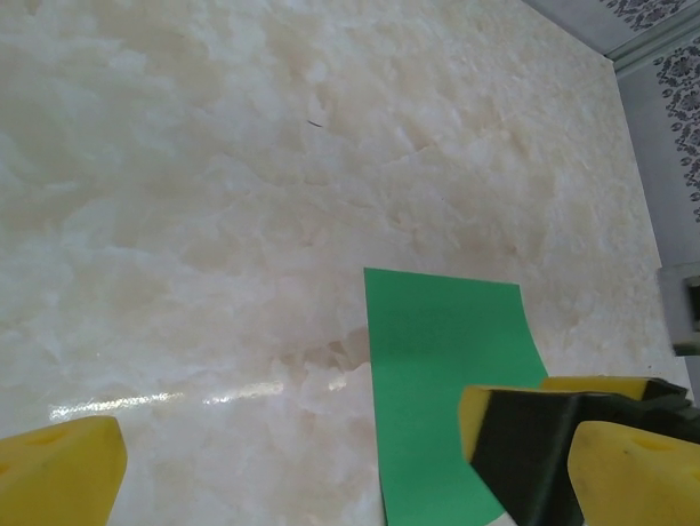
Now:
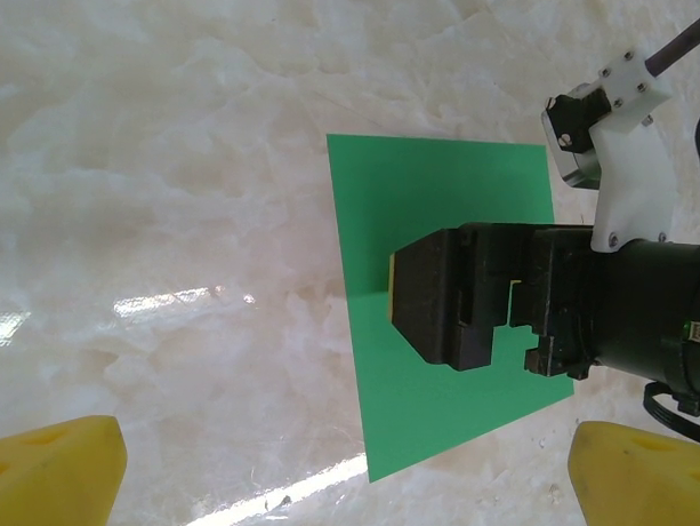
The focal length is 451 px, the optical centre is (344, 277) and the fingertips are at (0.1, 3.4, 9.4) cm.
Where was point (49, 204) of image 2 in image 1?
[88, 272]
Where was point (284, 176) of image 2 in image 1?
[274, 262]
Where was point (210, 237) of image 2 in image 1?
[212, 307]
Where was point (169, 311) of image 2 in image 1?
[174, 366]
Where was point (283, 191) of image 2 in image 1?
[273, 273]
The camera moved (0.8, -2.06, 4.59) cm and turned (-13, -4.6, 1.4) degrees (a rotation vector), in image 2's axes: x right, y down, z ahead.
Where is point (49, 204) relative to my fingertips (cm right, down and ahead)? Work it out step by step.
Match in image 1: (88, 272)
Lens distortion: small
With the camera's turn undone = (88, 272) rotated by (13, 4.6, -1.4) degrees = (127, 176)
Parallax in x = 127 - 49 = 78 px
Pixels from centre = 127 - 344 = -217 px
Depth = (focal length · move right - pixels from centre · move ahead) / parallax = (451 · 0.8 - (-217) · 4.59) / 78 = (360.8 - (-996.03)) / 78 = 1356.83 / 78 = 17.4 cm
Right of the camera = (x - centre x) · depth / focal length = (49 - 344) · 17.4 / 451 = -11.4 cm
Down from the camera = (y - centre y) · depth / focal length = (204 - 277) · 17.4 / 451 = -2.8 cm
Offset = (right, down, depth) - fingertips = (-11.4, -2.8, 17.4) - (0.1, 3.4, 9.4) = (-11.5, -6.2, 8.0) cm
Between the fingers? no
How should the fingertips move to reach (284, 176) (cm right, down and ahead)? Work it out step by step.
Match in image 1: (274, 262)
Lens distortion: small
With the camera's turn undone = (274, 262) rotated by (13, 4.6, -1.4) degrees = (308, 159)
Parallax in x = 308 - 284 = 24 px
Pixels from centre = 308 - 344 = -36 px
Depth = (focal length · move right - pixels from centre · move ahead) / parallax = (451 · 0.8 - (-36) · 4.59) / 24 = (360.8 - (-165.24)) / 24 = 526.04 / 24 = 21.9 cm
Right of the camera = (x - centre x) · depth / focal length = (284 - 344) · 21.9 / 451 = -2.9 cm
Down from the camera = (y - centre y) · depth / focal length = (176 - 277) · 21.9 / 451 = -4.9 cm
Offset = (right, down, depth) - fingertips = (-2.9, -4.9, 21.9) - (0.1, 3.4, 9.4) = (-3.0, -8.3, 12.5) cm
Between the fingers? no
